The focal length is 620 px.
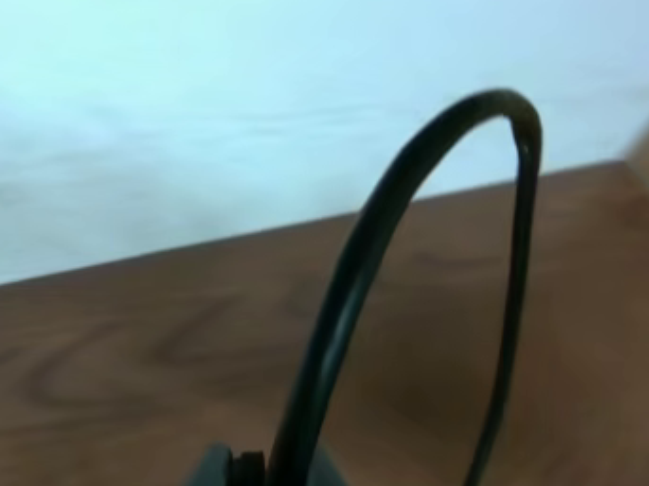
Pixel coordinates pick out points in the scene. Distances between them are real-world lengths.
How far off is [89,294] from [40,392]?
0.100m

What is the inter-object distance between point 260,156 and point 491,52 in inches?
8.97

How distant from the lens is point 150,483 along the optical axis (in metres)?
0.454

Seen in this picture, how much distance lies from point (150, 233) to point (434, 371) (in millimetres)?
297

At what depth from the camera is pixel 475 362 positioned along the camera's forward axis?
2.014 ft

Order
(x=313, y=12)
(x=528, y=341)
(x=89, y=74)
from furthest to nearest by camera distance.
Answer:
(x=528, y=341) > (x=313, y=12) > (x=89, y=74)

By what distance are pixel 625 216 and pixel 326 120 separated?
1.572 ft

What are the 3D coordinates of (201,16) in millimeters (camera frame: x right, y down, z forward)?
(-81, -148, 399)

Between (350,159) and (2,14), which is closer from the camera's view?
(2,14)

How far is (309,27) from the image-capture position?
449mm

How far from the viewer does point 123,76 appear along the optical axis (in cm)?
40.8

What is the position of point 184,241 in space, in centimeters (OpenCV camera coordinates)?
(-13.7, -0.2, 59.0)

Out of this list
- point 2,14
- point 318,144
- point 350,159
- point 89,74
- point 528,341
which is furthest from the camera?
point 528,341

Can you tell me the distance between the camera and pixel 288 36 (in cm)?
44.8

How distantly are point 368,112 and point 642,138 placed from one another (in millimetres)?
486

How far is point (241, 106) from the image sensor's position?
0.481m

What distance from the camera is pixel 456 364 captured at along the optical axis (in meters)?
0.606

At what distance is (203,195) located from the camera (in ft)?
1.792

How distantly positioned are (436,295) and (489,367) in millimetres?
89

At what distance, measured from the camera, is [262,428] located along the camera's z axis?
1.667 ft

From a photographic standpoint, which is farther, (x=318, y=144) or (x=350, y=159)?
(x=350, y=159)

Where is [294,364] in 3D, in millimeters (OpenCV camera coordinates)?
(-28, 109, 554)

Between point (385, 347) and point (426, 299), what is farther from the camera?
point (426, 299)
